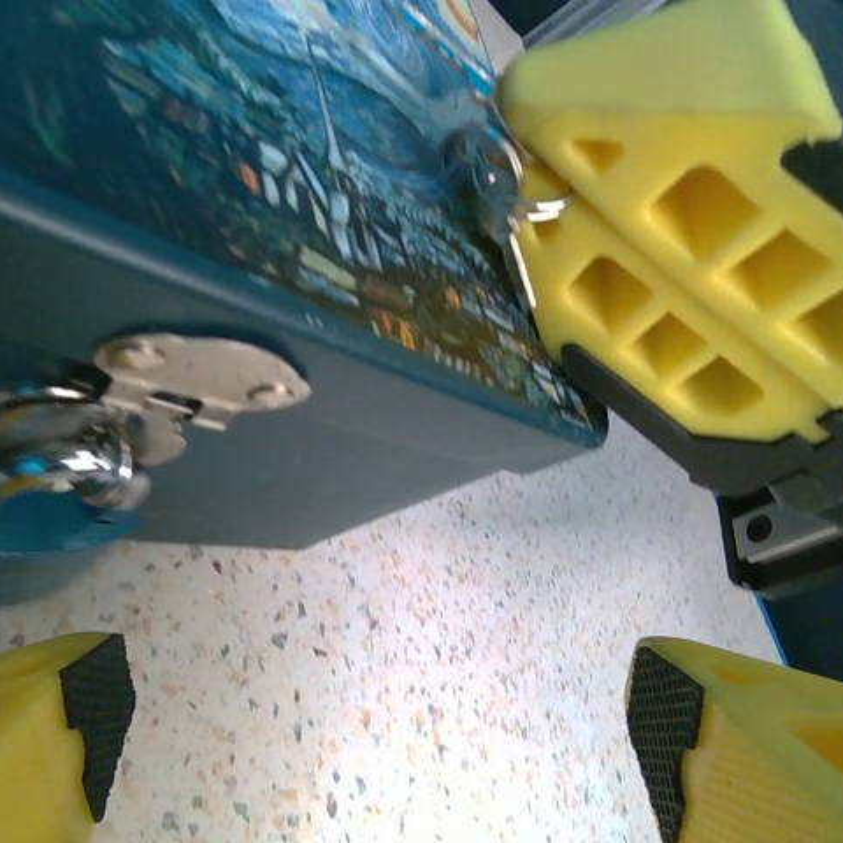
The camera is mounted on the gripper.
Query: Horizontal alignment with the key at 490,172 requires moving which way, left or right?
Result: I'm going with right.
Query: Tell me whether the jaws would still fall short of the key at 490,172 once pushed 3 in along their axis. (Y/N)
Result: N
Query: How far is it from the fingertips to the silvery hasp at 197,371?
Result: Looks like 5.0 cm.
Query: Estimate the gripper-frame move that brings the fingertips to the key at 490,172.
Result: It's 1.6 cm to the right, 6.0 cm up and 3.4 cm forward.
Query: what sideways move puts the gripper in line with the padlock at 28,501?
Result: Estimate: 4.2 cm to the left.
